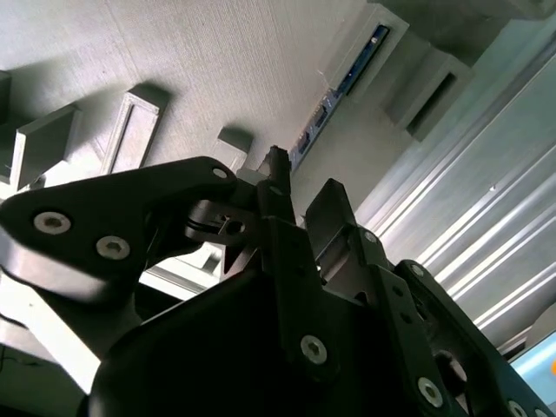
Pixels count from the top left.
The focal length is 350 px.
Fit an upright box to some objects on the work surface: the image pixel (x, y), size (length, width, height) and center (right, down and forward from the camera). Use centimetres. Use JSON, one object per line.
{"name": "gray plastic slot holder", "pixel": [357, 29], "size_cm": [3.4, 1.8, 2.7], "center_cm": [3.4, -6.9, 14.7]}
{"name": "gray rectangular block", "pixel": [440, 78], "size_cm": [3.4, 1.7, 2.8], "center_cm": [6.6, -5.4, 15.7]}

